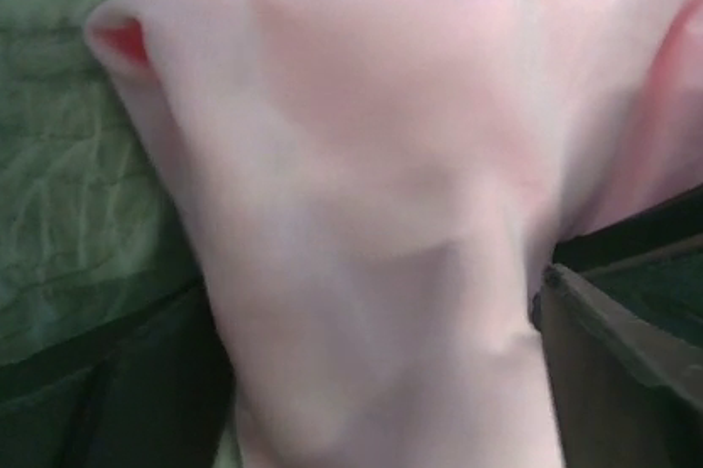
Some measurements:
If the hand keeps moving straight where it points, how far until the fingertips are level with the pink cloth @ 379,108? 26 millimeters
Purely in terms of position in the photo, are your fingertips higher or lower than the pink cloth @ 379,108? lower
